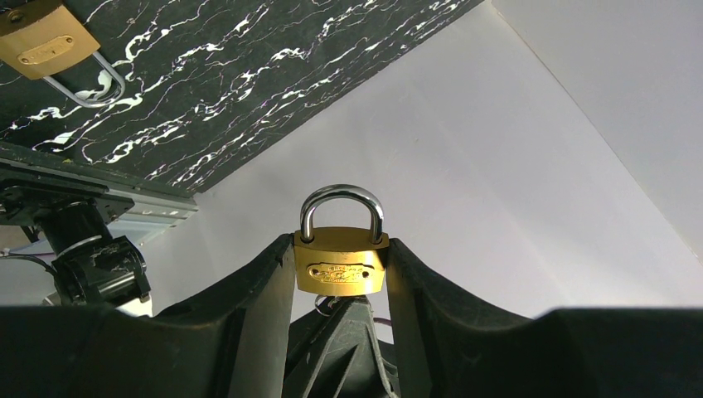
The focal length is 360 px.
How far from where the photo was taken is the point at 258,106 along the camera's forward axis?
1.761ft

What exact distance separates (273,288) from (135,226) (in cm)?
63.9

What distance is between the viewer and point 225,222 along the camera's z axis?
0.727m

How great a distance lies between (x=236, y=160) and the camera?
0.667 metres

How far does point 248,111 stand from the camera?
0.534m

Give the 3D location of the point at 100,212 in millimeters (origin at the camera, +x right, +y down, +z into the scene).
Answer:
(-347, 14, 504)

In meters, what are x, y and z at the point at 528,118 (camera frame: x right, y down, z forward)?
(0.363, -0.167, 0.705)

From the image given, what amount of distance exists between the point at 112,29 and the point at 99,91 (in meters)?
0.073

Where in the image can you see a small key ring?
(326, 303)

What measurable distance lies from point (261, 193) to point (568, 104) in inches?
25.07

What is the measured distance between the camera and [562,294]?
66.1cm

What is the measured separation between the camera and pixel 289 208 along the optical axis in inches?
28.29

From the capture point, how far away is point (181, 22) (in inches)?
12.66

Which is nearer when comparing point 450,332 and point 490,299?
point 450,332

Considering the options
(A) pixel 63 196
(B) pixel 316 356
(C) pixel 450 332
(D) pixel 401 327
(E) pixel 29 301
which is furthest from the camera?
(E) pixel 29 301

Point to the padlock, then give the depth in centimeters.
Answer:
[341,267], 14.4 centimeters

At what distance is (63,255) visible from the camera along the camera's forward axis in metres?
0.416

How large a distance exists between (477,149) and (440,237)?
0.619 ft

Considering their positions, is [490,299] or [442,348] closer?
[442,348]
